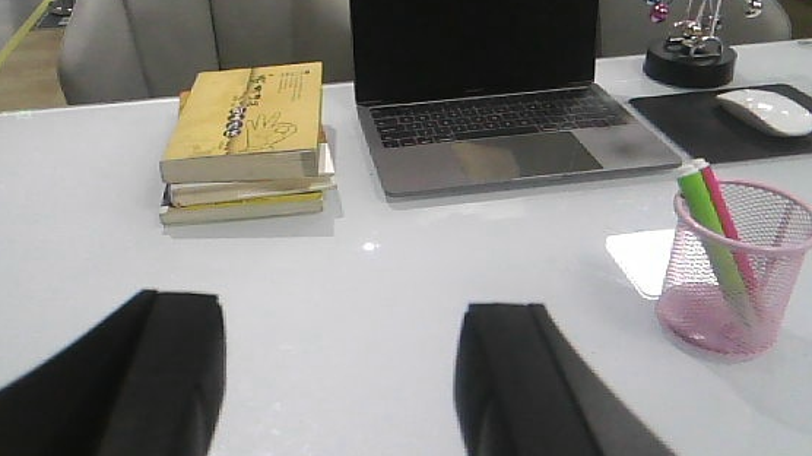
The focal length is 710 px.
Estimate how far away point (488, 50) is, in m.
0.863
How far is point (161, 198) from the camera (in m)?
0.718
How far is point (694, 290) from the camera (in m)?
0.498
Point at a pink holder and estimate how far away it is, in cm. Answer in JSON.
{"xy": [730, 314], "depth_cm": 48.4}
